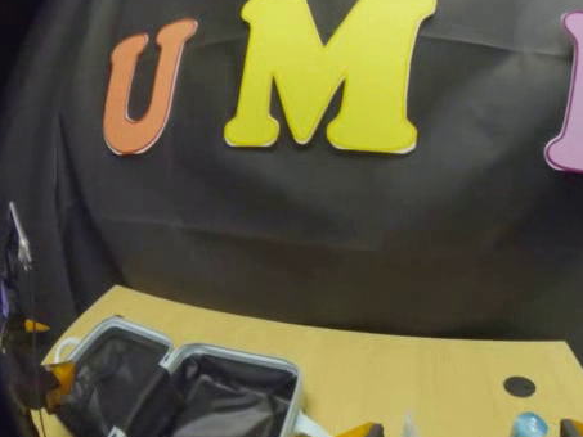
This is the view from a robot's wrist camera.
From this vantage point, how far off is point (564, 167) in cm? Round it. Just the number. 61
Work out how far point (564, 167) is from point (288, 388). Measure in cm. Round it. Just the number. 61
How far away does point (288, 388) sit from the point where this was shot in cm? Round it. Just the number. 57
